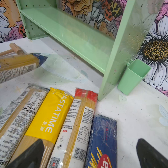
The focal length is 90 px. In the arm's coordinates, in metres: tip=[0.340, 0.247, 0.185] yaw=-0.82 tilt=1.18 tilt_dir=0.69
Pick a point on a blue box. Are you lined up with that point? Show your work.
Blue box: at (104, 139)
Spot straight below the gripper: (79, 161)
Offset right in the image ≈ 0.056 m
Offset up in the image ≈ 0.041 m
Image right, in the arm's axes = (cos(yaw), sin(yaw)) = (cos(-0.82), sin(-0.82)) = (0.682, -0.731)
Image up, in the arm's axes = (-sin(yaw), cos(yaw)) = (0.731, 0.682)
Move = offset right × image right + offset up × image up = 0.056 × (0.682, -0.731) + 0.041 × (0.731, 0.682) = (0.068, -0.013) m
New position = tip + move = (0.340, 0.247) + (0.068, -0.013) = (0.408, 0.234) m
Length of the move = √(0.068² + (-0.013)²) = 0.069 m
Lined up (within 0.02 m)? 0.069 ≥ 0.02, so no
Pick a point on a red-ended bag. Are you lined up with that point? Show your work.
Red-ended bag: at (75, 124)
Spot straight below the gripper: (79, 161)
Offset right in the image ≈ -0.017 m
Offset up in the image ≈ 0.073 m
Image right, in the arm's axes = (cos(yaw), sin(yaw)) = (cos(-0.82), sin(-0.82)) = (0.682, -0.731)
Image up, in the arm's axes = (-sin(yaw), cos(yaw)) = (0.731, 0.682)
Move = offset right × image right + offset up × image up = -0.017 × (0.682, -0.731) + 0.073 × (0.731, 0.682) = (0.042, 0.062) m
New position = tip + move = (0.340, 0.247) + (0.042, 0.062) = (0.382, 0.309) m
Length of the move = √(0.042² + 0.062²) = 0.075 m
Lined up (within 0.02 m)? 0.075 ≥ 0.02, so no
